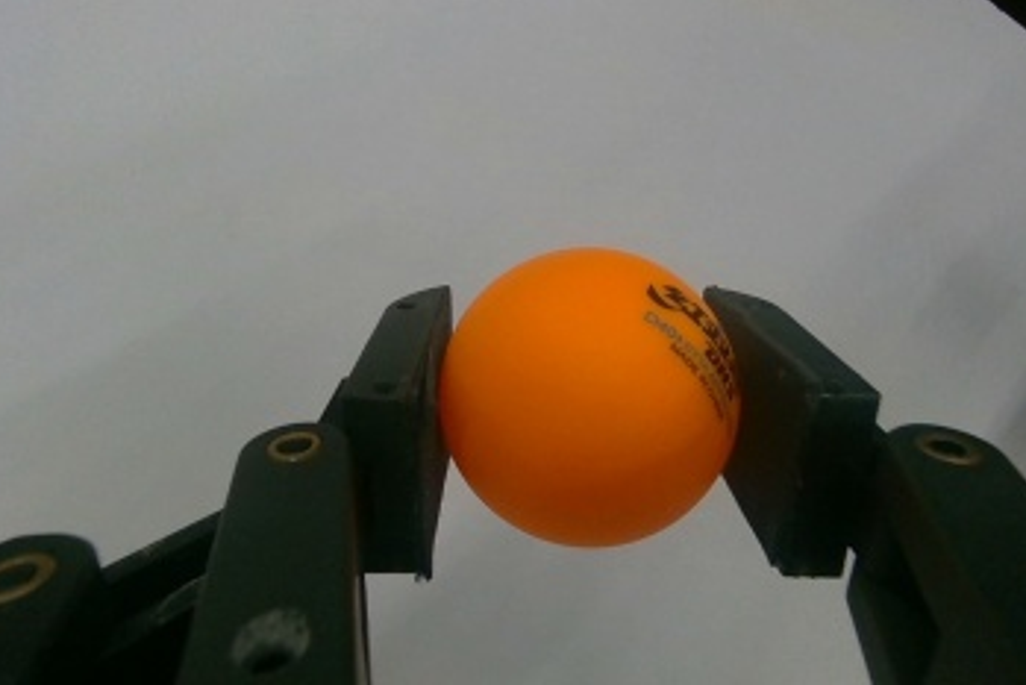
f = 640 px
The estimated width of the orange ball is 4.2cm.
